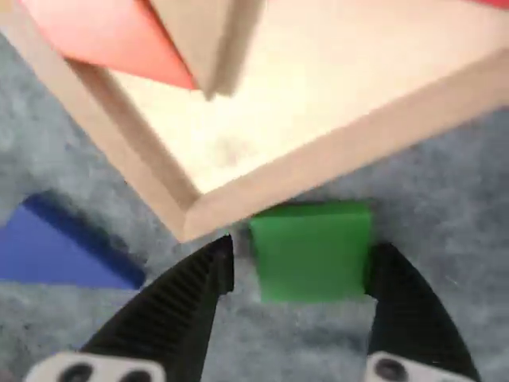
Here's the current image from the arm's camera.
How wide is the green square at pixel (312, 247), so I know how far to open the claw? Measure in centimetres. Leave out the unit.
3.6
